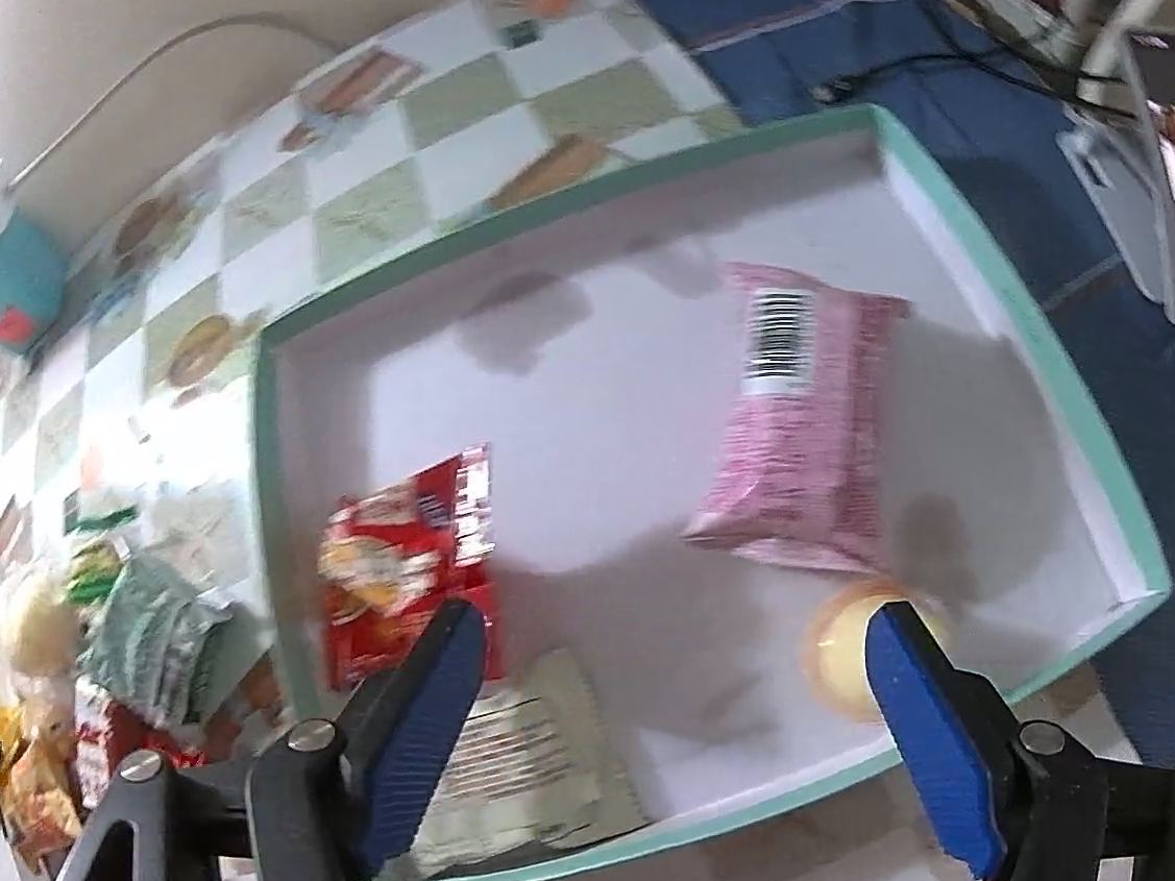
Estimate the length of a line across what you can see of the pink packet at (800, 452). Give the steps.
True size: about 9.4 cm
Edges: (781, 566), (829, 285)
Size in the image = sqrt((829 - 781)^2 + (566 - 285)^2) = 285 px
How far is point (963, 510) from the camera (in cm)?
21.2
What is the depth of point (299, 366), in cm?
25.2
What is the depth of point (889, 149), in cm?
25.5
